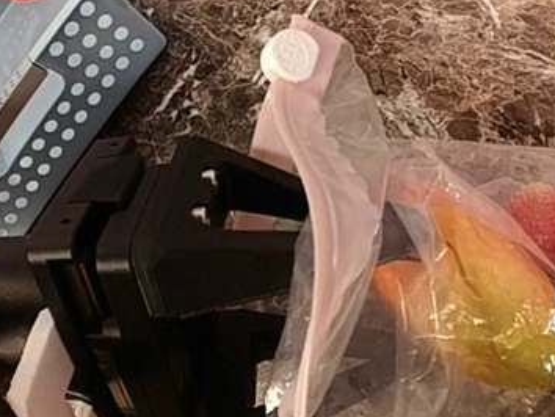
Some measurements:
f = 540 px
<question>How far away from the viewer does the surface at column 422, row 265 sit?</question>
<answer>In this image, the depth of the surface at column 422, row 265 is roughly 0.152 m.</answer>
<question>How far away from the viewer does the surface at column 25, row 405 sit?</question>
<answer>In this image, the depth of the surface at column 25, row 405 is roughly 0.112 m.</answer>
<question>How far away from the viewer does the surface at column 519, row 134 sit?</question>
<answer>In this image, the depth of the surface at column 519, row 134 is roughly 0.217 m.</answer>
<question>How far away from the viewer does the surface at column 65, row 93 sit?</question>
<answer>In this image, the depth of the surface at column 65, row 93 is roughly 0.301 m.</answer>
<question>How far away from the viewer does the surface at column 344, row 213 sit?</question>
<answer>In this image, the depth of the surface at column 344, row 213 is roughly 0.133 m.</answer>
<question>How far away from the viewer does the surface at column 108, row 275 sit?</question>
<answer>In this image, the depth of the surface at column 108, row 275 is roughly 0.119 m.</answer>
